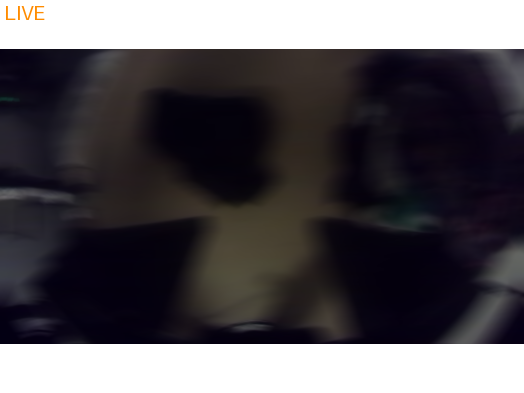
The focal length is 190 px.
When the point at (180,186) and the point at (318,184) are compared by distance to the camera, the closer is the point at (318,184).
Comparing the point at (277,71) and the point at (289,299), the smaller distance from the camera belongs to the point at (289,299).
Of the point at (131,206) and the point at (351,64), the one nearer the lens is the point at (351,64).
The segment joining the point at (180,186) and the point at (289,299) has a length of 0.308 metres.
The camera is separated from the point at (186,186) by 0.355 metres.
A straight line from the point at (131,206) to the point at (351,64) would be 0.614 metres long.
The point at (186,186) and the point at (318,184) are 0.251 metres apart.
